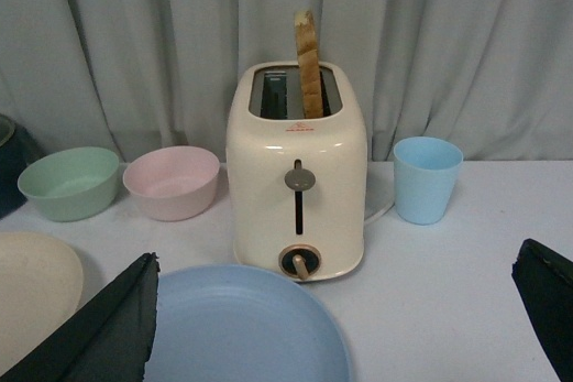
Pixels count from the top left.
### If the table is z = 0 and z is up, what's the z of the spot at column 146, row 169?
0.029 m

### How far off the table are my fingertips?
0.267 m

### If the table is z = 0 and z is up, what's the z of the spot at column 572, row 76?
0.137 m

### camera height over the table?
0.339 m

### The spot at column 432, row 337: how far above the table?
0.000 m

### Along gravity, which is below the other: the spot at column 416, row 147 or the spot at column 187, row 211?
the spot at column 187, row 211

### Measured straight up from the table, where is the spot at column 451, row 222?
0.000 m

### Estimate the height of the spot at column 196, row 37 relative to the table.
0.195 m

